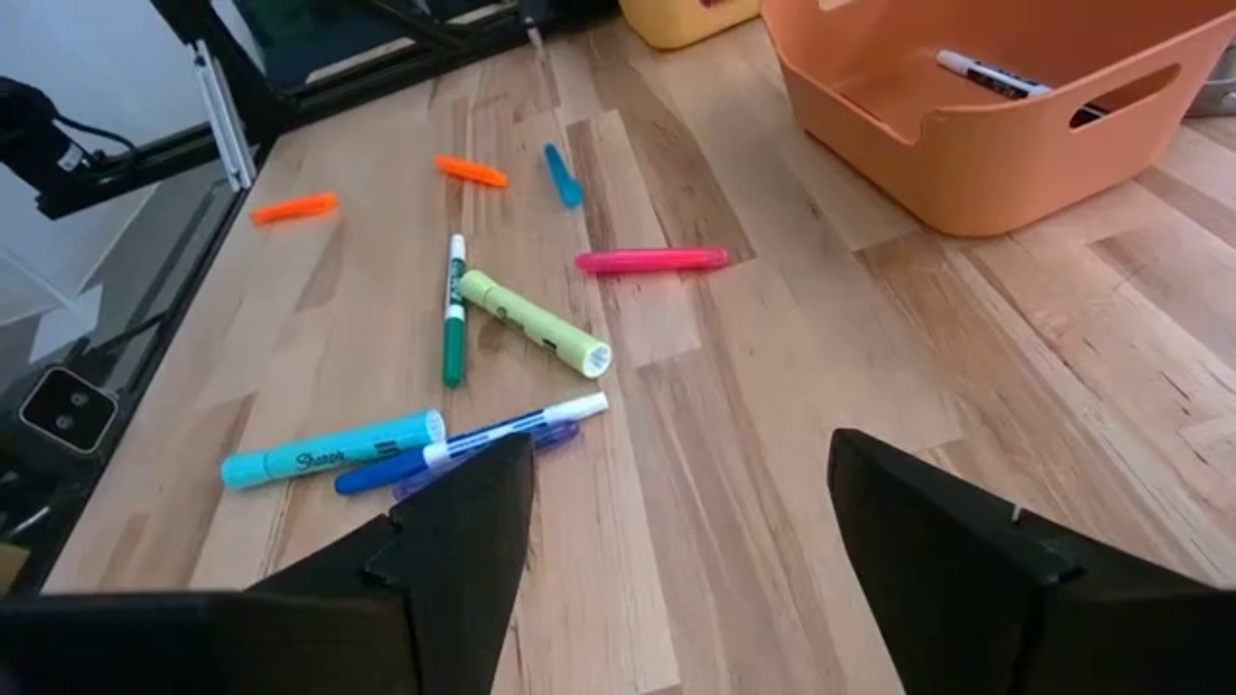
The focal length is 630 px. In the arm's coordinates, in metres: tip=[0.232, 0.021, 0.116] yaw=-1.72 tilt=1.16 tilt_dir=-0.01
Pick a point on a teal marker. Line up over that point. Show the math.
Teal marker: pixel (362, 444)
Where the gripper would land: (790, 686)
Error right in the image ≈ -0.186 m
Error up in the image ≈ 0.118 m
Image right, in the arm's axes = (cos(yaw), sin(yaw)) = (cos(-1.72), sin(-1.72)) = (-0.149, -0.989)
Image up, in the arm's axes = (-sin(yaw), cos(yaw)) = (0.989, -0.149)
Move = error right * image right + error up * image up = -0.186 * (-0.149, -0.989) + 0.118 * (0.989, -0.149) = (0.144, 0.166) m
Goal = tip + move = (0.232, 0.021) + (0.144, 0.166) = (0.376, 0.187) m
Distance to move = sqrt(0.144^2 + 0.166^2) = 0.220 m
Lined up before moving (within 0.02 m)? 0.220 >= 0.02, so no
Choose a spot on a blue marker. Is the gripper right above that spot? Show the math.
Blue marker: pixel (389, 472)
Where the gripper would land: (790, 686)
Error right in the image ≈ -0.169 m
Error up in the image ≈ 0.104 m
Image right, in the arm's axes = (cos(yaw), sin(yaw)) = (cos(-1.72), sin(-1.72)) = (-0.149, -0.989)
Image up, in the arm's axes = (-sin(yaw), cos(yaw)) = (0.989, -0.149)
Move = error right * image right + error up * image up = -0.169 * (-0.149, -0.989) + 0.104 * (0.989, -0.149) = (0.128, 0.152) m
Goal = tip + move = (0.232, 0.021) + (0.128, 0.152) = (0.360, 0.173) m
Distance to move = sqrt(0.128^2 + 0.152^2) = 0.199 m
Lined up (within 0.02 m)? 0.199 >= 0.02, so no
